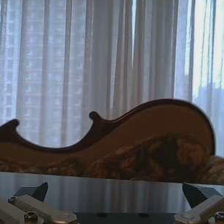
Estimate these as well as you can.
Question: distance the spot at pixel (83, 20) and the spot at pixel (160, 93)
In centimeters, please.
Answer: 93 centimetres

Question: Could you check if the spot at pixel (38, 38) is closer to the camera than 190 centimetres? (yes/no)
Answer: no

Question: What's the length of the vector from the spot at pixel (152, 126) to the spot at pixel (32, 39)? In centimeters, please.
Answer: 139 centimetres

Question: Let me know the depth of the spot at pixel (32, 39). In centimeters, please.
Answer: 252 centimetres

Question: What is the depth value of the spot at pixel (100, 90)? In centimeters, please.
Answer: 251 centimetres

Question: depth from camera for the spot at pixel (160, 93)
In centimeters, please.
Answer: 252 centimetres

